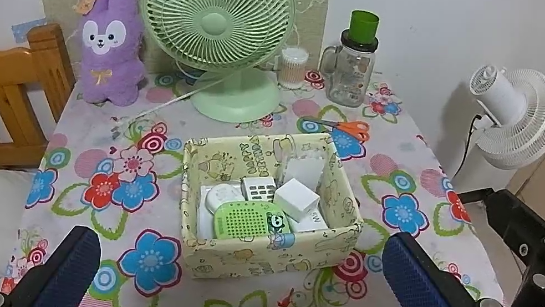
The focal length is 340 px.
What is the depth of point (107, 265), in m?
0.400
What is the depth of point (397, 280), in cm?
9.3
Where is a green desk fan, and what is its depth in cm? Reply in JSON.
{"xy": [218, 0], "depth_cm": 41.9}
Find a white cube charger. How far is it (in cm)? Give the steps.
Position in the image: (295, 198)
Opposite edges: (281, 185), (309, 211)
Span in pixels = sqrt((309 - 281)^2 + (211 - 185)^2) = 38 px
Real span ≈ 4.9 cm
Depth = focal length * real span / span in pixels = 340 * 4.9 / 38 = 43.8 cm
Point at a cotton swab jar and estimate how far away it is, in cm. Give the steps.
Position in the image: (295, 58)
Opposite edges: (289, 88), (296, 46)
Span in pixels = sqrt((296 - 289)^2 + (88 - 46)^2) = 43 px
Real span ≈ 8.8 cm
Depth = focal length * real span / span in pixels = 340 * 8.8 / 43 = 69.6 cm
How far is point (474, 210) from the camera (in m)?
1.306
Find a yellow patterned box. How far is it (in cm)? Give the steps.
Position in the image: (212, 160)
Opposite edges: (266, 135), (273, 272)
Span in pixels = sqrt((273 - 266)^2 + (272 - 135)^2) = 137 px
Real span ≈ 17.6 cm
Depth = focal length * real span / span in pixels = 340 * 17.6 / 137 = 43.7 cm
